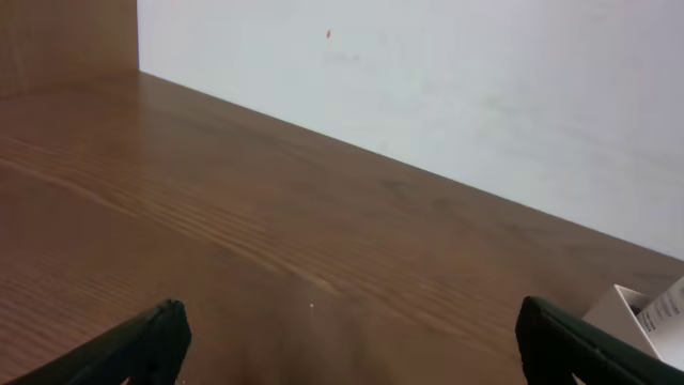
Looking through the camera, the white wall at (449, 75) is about 54 centimeters away.
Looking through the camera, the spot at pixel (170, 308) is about 9 centimeters away.
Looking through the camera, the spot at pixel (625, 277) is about 49 centimeters away.
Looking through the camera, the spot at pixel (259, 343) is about 26 centimeters away.
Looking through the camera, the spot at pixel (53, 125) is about 44 centimeters away.
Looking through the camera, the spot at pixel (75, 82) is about 56 centimeters away.
